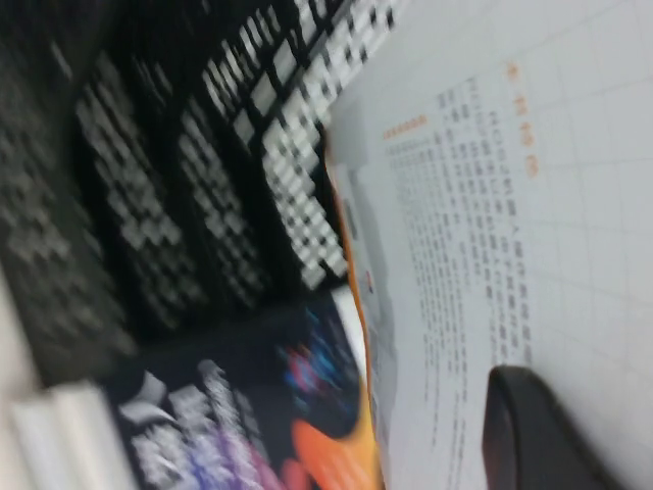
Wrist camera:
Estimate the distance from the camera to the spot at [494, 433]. 10.3 cm
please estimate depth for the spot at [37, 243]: 41.3 cm
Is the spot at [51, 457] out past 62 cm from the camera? no
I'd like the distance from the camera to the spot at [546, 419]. 8.8 cm
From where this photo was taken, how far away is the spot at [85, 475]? 39.2 cm
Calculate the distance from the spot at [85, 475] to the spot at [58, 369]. 7.0 cm
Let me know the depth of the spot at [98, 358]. 39.2 cm
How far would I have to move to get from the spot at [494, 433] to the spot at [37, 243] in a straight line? 38.1 cm
